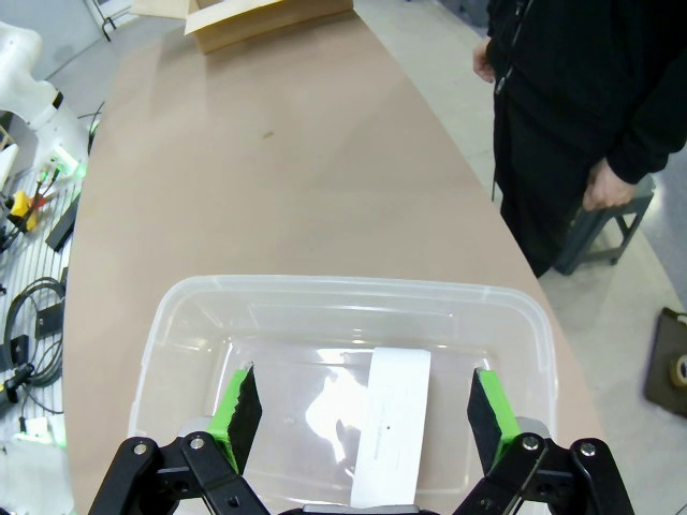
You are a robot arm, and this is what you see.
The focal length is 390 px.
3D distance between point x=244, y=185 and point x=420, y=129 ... 0.255 meters
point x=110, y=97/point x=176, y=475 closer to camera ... point x=176, y=475
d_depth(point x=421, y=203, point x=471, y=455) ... 0.134 meters
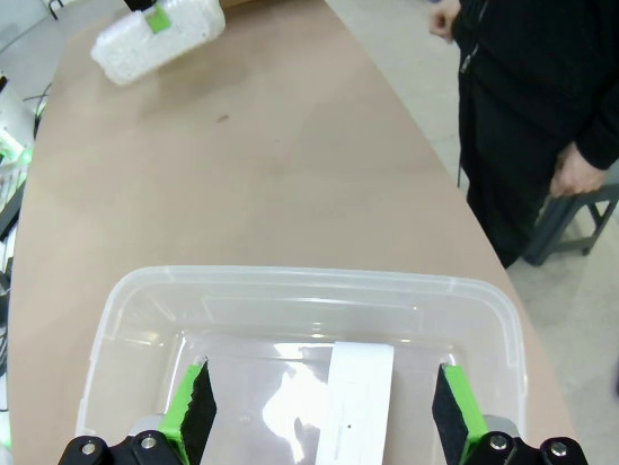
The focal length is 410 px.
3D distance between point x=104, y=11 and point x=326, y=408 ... 3.979 meters
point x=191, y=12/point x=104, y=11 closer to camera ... point x=191, y=12
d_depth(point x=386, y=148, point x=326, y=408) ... 0.216 meters
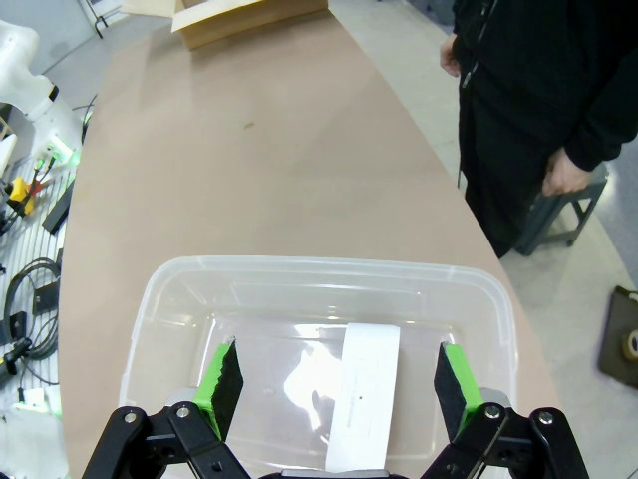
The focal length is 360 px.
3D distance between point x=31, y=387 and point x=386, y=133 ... 0.819 meters
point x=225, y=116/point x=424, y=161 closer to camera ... point x=424, y=161
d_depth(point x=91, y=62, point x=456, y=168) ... 1.322 meters
